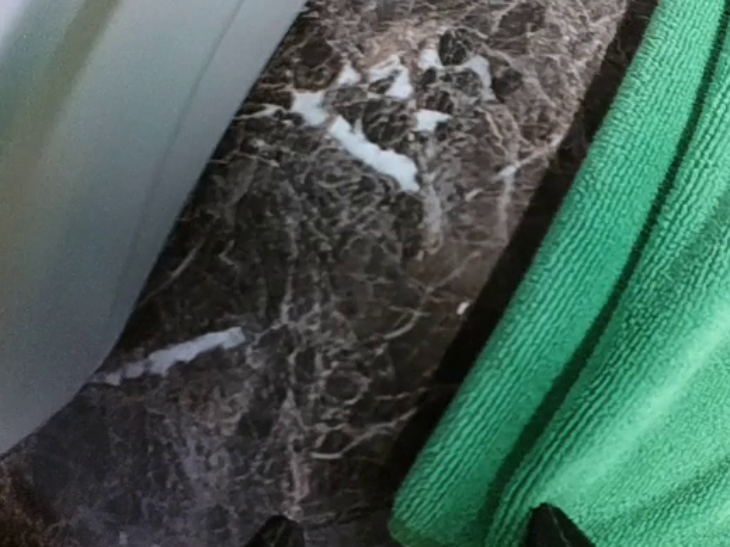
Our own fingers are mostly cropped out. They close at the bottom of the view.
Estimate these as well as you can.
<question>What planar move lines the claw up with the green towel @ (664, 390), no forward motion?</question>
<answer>4.9cm right / 3.3cm up</answer>
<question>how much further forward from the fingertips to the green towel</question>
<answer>0.6cm</answer>
